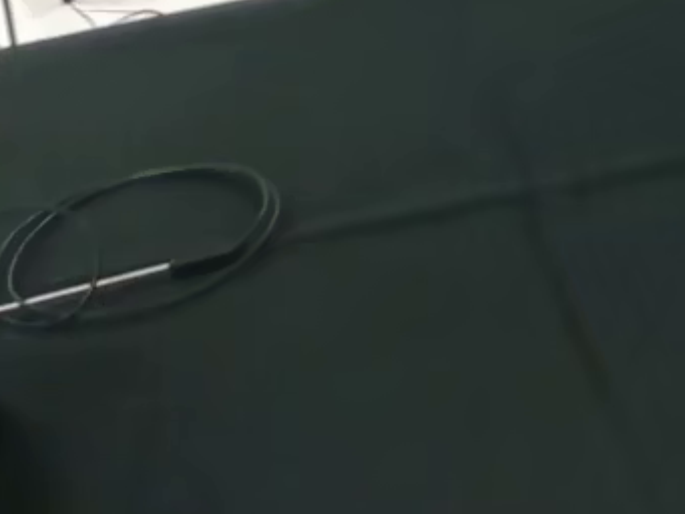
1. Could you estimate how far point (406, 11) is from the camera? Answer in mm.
Roughly 859 millimeters.
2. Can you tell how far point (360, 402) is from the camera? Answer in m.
Roughly 0.540 meters.
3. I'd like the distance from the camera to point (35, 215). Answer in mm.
Roughly 716 millimeters.
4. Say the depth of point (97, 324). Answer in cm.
Roughly 62.0 centimeters.
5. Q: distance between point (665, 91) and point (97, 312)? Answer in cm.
Roughly 34.3 centimeters.
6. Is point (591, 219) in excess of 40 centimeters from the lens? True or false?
True.
